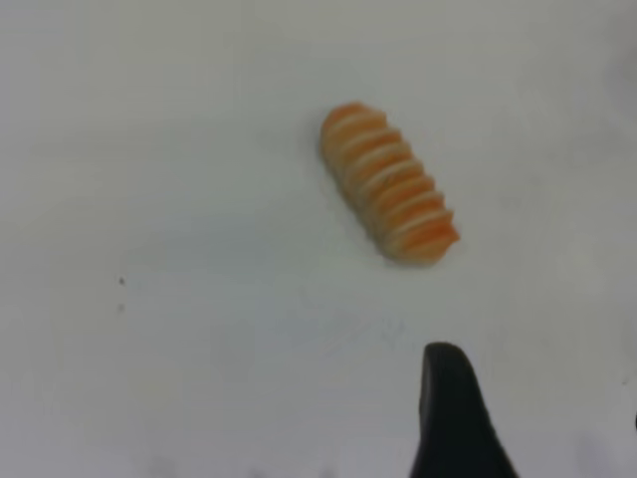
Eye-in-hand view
Are the camera and the surface at <550, 137> separated by more than 31 cm? Return JSON.
Answer:
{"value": true}
Distance of the surface at <5, 390> relative to the surface at <386, 262>? Use centimetres. Return JSON.
Answer:
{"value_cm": 27.7}
How far is the surface at <10, 236> away from the surface at <215, 41>? Use centimetres. Return JSON.
Answer:
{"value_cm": 23.8}
